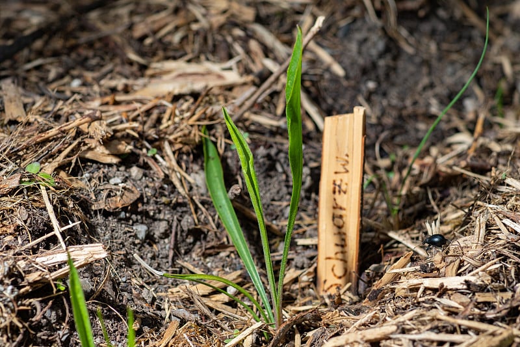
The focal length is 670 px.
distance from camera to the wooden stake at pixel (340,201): 375 millimeters
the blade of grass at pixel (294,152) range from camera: 316 millimeters
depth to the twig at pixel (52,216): 336 millimeters
